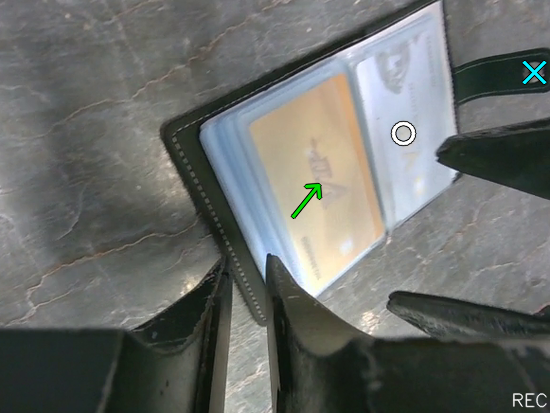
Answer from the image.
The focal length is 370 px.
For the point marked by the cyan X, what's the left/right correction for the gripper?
0.140 m right
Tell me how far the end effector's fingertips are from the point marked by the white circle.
0.107 m
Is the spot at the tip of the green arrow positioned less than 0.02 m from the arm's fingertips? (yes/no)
no
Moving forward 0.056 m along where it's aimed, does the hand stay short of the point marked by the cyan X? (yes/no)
yes
